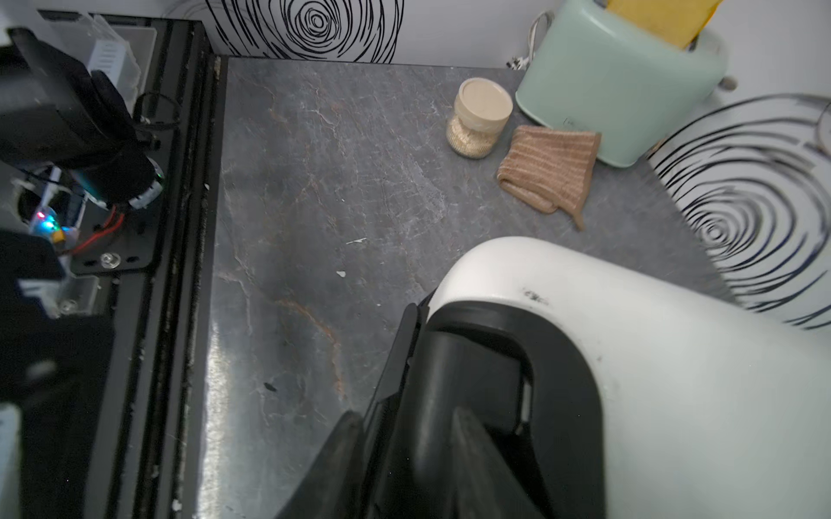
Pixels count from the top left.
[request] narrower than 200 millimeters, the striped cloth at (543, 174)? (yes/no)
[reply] yes
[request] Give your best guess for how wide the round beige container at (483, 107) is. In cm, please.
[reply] 7.3
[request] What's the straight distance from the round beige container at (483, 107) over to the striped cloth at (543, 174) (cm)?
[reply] 13.3
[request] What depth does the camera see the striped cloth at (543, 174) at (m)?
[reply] 0.440
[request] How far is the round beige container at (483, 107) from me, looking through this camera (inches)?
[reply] 15.7
